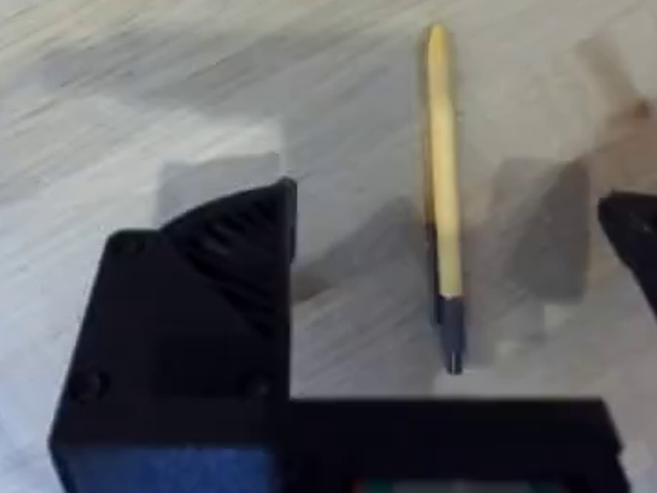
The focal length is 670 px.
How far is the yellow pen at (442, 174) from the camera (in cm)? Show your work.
Real size ≈ 14.6 cm
Endpoints: (437, 24), (449, 371)
Size in the image = sqrt((449 - 437)^2 + (371 - 24)^2) = 347 px
Depth = focal length * real size / size in the image = 670 * 14.6 / 347 = 28.2 cm
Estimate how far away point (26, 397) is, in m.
0.27
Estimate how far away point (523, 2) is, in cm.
29.0
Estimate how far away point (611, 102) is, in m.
0.29
